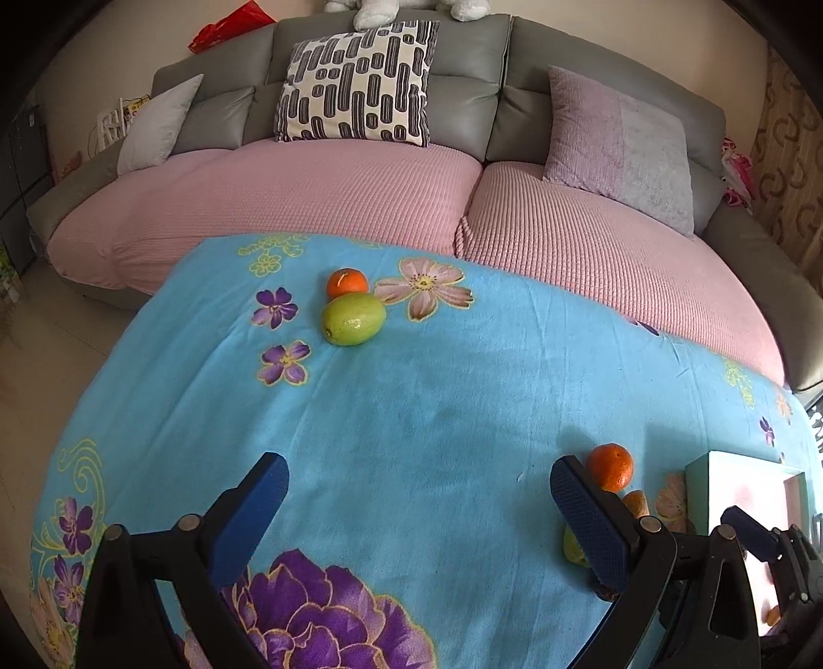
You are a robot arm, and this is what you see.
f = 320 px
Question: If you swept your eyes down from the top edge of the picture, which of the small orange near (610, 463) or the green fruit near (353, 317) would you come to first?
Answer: the green fruit

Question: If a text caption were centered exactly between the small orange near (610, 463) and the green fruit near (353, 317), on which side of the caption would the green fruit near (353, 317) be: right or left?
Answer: left

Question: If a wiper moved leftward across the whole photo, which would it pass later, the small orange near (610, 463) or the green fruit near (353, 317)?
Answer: the green fruit

